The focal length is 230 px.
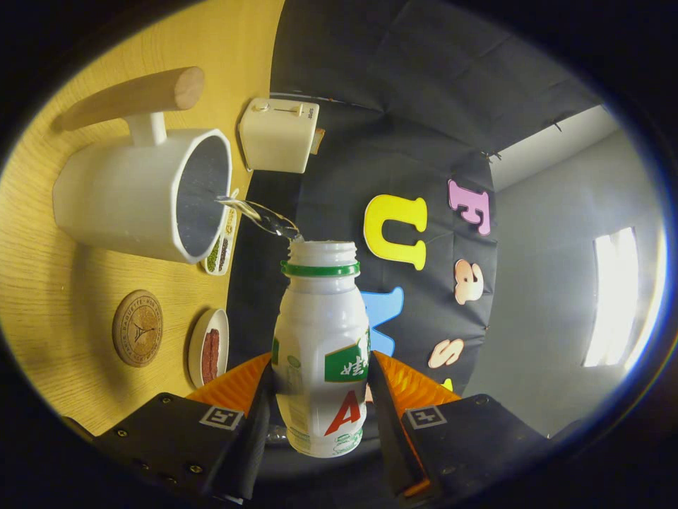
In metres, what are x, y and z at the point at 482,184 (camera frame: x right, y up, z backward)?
(0.862, 0.490, -1.141)

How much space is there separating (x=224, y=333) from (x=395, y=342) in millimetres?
694

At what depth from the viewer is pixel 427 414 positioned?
6.1cm

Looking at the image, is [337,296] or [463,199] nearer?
[337,296]

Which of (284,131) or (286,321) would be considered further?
(284,131)

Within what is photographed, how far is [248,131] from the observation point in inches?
18.48

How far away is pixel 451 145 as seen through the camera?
1.11 m

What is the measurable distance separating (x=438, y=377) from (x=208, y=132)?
4.187 ft

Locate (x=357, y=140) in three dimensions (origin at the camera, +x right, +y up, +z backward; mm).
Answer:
(94, 609, -955)

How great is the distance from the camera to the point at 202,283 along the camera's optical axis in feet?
1.37

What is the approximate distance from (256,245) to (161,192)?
2.499ft

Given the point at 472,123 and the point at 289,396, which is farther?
the point at 472,123

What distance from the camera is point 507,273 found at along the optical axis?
156.3 cm

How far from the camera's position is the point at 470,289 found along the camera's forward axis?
102.3cm

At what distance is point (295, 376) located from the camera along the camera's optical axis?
0.315 feet

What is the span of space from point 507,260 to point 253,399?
2127 mm

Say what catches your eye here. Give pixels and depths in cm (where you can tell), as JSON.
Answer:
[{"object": "thin clear stream", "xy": [260, 216]}, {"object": "cup", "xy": [140, 197], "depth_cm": 6.6}, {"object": "small round dish", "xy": [208, 348], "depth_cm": 37.1}, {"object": "bottle", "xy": [321, 340], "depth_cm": 9.5}, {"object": "coaster", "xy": [137, 328], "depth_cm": 16.5}, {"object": "white toaster", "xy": [280, 134], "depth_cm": 48.7}]

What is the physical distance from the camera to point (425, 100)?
32.82 inches
